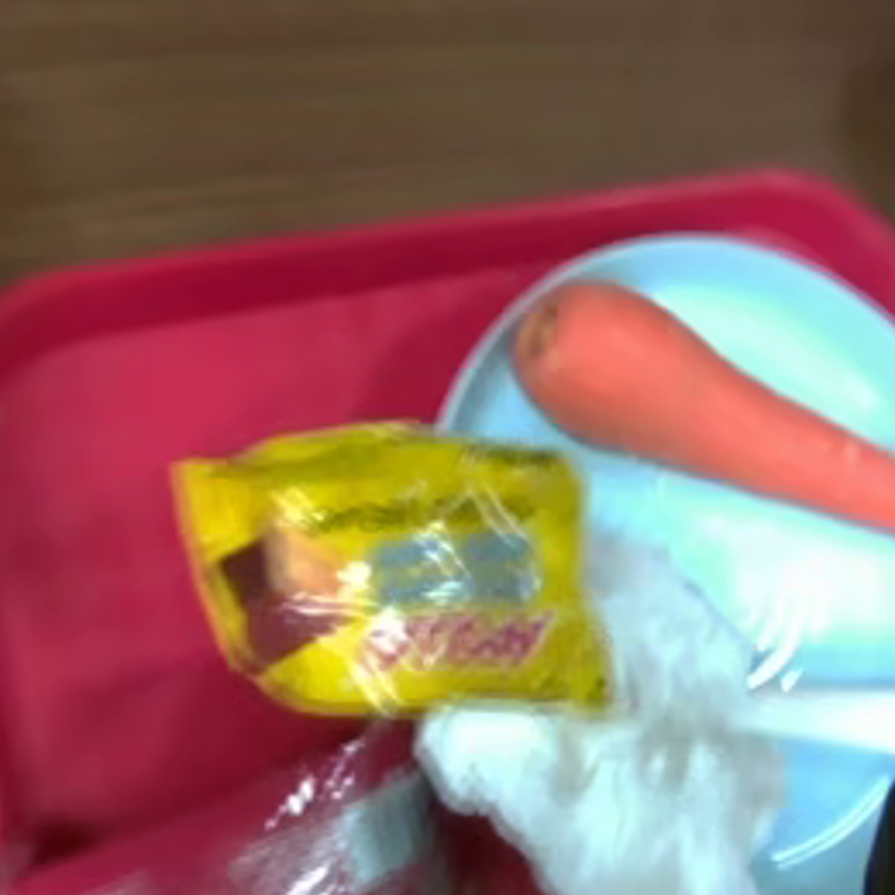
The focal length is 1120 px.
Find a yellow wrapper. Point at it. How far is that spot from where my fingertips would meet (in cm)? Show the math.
Where the fingertips would meet: at (328, 836), depth: about 9.5 cm
Yellow wrapper: at (380, 535), depth: about 20.9 cm
Ahead = object depth - fingertip depth = 20.9 - 9.5 = 11.4 cm
Right of the fingertips: about 0.9 cm
Down from the fingertips: about -1.6 cm
Total distance = sqrt(ahead^2 + right^2 + down^2) = sqrt(11.4^2 + 0.9^2 + (-1.6)^2) = 11.5 cm
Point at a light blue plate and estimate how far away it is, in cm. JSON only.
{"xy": [869, 611], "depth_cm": 31.6}
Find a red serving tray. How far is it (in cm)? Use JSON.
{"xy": [135, 366], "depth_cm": 27.9}
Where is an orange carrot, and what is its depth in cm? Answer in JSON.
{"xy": [624, 373], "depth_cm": 27.6}
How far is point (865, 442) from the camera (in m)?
0.31
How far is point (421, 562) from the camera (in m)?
0.21
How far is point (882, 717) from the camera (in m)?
0.28
